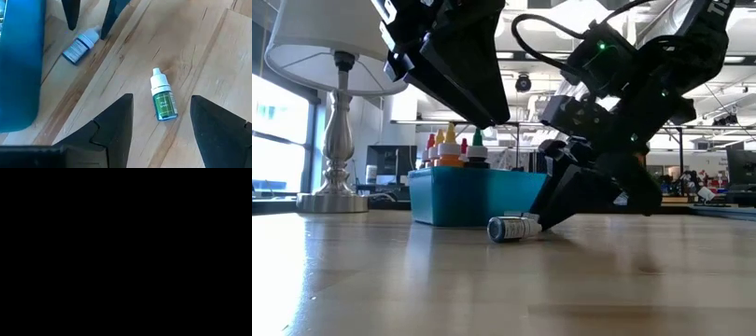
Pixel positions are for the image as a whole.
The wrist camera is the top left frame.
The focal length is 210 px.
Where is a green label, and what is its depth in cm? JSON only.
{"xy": [163, 97], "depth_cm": 18.4}
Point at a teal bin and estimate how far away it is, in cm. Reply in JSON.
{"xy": [23, 48], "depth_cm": 18.3}
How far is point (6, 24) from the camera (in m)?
0.161
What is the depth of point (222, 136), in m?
0.074
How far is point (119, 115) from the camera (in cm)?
7.9
